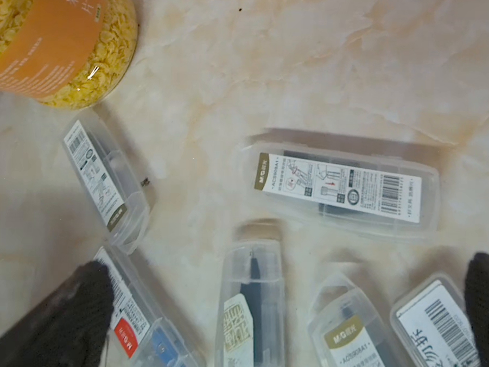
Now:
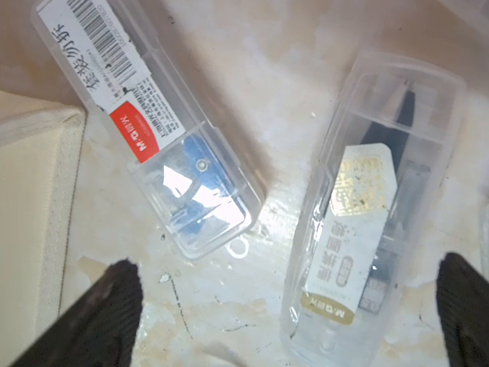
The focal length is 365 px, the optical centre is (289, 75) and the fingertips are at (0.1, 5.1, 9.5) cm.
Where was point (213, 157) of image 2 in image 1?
[167, 340]
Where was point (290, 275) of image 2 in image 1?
out of view
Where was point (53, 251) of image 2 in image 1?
out of view
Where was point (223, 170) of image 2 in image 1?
[173, 347]
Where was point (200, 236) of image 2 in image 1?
out of view
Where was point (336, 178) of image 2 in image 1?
[223, 327]
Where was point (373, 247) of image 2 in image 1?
out of view
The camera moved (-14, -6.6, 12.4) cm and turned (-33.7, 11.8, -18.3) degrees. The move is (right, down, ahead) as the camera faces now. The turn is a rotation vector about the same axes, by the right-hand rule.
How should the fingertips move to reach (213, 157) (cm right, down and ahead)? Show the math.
Match in image 1: (167, 340)
Lens distortion: small
Without the rotation = (167, 340) rotated by (33.7, -11.8, 18.3) degrees = (66, 48)
Disparity in x = 66 - 213 = -147 px
Pixels from centre = 66 - 289 = -223 px
Depth = (focal length · move right - pixels from centre · move ahead) / disparity = (365 · (-14) - (-223) · 12.4) / (-147) = (-5110 - (-2765.2)) / (-147) = -2344.8 / (-147) = 16.0 cm
Right of the camera ≈ -3.3 cm
Down from the camera ≈ 3.3 cm
From the fingertips = (right, down, depth) - fingertips = (-3.3, 3.3, 16.0) - (0.1, 5.1, 9.5) = (-3.4, -1.8, 6.5) cm
If I closed now, would that point be between the fingertips? no
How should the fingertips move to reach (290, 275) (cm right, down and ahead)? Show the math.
Match in image 1: out of view, so can't triangulate
Estimated depth ≈ 17.0 cm
Right of the camera ≈ 0.1 cm
Down from the camera ≈ 8.7 cm
From the fingertips = (right, down, depth) - fingertips = (0.1, 8.7, 17.0) - (0.1, 5.1, 9.5) = (0.0, 3.6, 7.5) cm
If I closed now, would that point be between the fingertips? no
